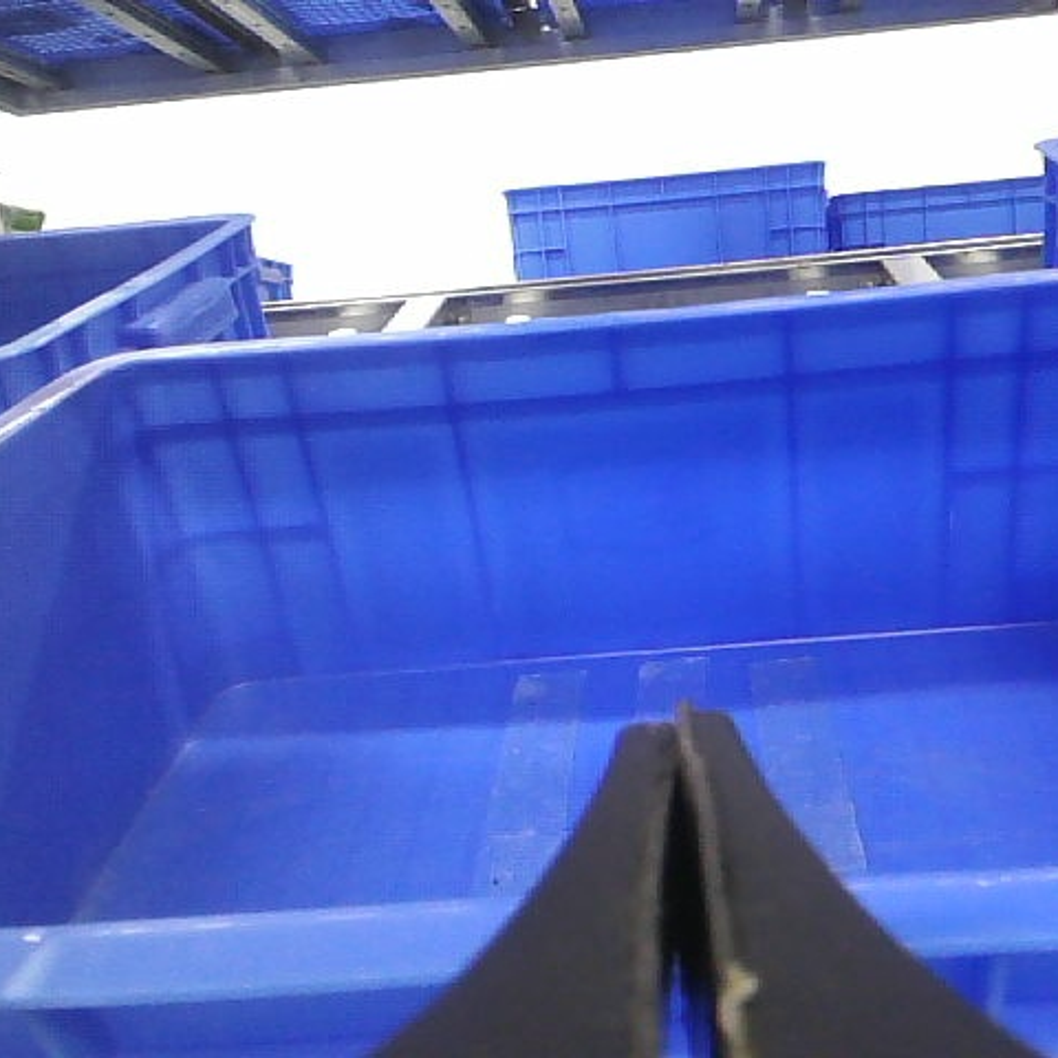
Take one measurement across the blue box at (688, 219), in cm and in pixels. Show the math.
Real size ≈ 42.4 cm
Edge pixels: (514, 236), (825, 207)
Apparent size = √((825 − 514)² + (236 − 207)²) = 312 px
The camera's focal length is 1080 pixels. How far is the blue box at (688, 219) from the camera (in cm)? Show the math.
Distance = focal length × real size ÷ apparent size = 1080 × 42.4 ÷ 312 = 146.8 cm
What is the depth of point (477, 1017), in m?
0.065
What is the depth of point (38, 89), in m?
1.970
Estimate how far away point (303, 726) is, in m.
0.474
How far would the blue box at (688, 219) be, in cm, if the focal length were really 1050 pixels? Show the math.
Distance = focal length × real size ÷ apparent size = 1050 × 42.4 ÷ 312 = 142.7 cm
